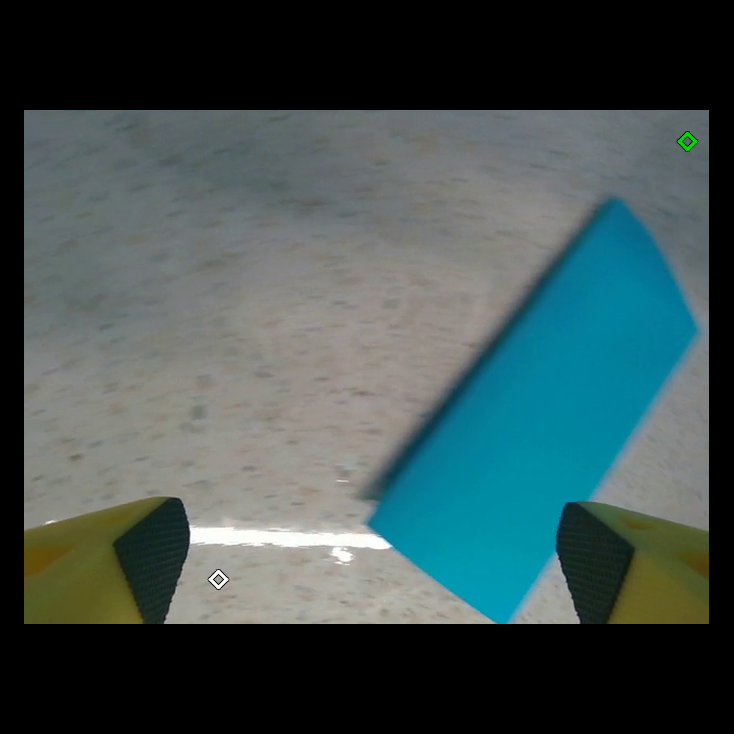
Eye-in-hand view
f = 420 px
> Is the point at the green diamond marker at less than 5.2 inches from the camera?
no
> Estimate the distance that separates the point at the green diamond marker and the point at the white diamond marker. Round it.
As the crow flies, the point at the green diamond marker to the point at the white diamond marker is 12 inches.
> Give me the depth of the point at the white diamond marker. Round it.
The point at the white diamond marker sits 7 inches from the camera.
